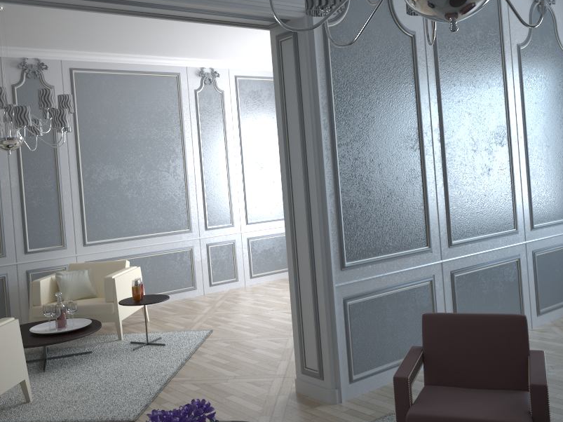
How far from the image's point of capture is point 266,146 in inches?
309

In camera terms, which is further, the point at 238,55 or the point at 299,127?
the point at 238,55

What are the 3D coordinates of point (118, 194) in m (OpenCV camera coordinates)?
(-1.74, -0.18, 6.60)

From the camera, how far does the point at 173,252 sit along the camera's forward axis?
7013mm

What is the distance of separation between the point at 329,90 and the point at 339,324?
4.41ft

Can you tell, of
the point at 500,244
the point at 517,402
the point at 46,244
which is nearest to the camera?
the point at 517,402

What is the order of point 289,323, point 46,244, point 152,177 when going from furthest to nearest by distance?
point 152,177 > point 46,244 > point 289,323

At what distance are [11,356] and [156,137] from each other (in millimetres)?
3555

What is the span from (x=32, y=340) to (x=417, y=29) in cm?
352

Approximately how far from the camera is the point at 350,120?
3660 mm

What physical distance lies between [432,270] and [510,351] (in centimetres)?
140

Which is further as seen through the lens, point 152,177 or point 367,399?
point 152,177

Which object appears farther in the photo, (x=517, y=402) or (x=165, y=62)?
(x=165, y=62)

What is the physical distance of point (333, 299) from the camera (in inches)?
140

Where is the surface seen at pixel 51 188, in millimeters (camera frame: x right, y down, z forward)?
(-2303, -221, 6158)

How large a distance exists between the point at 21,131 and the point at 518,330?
4.98m

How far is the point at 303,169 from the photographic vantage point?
356cm

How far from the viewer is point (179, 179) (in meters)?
7.06

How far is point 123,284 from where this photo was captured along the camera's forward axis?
5541 millimetres

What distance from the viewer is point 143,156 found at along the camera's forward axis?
6.78 m

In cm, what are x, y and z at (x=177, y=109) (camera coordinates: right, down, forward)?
(-120, -116, 704)

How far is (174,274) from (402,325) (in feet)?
12.0

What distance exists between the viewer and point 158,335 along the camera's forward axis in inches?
213
